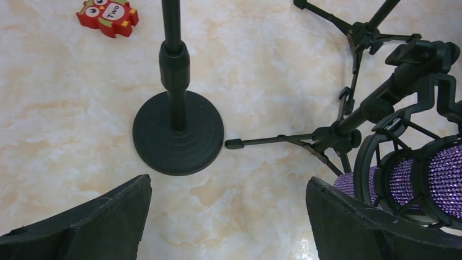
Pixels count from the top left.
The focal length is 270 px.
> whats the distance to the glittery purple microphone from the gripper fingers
~126 mm
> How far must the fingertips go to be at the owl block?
~330 mm
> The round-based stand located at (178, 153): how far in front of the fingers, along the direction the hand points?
~113 mm
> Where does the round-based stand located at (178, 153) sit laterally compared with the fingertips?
55 mm to the left
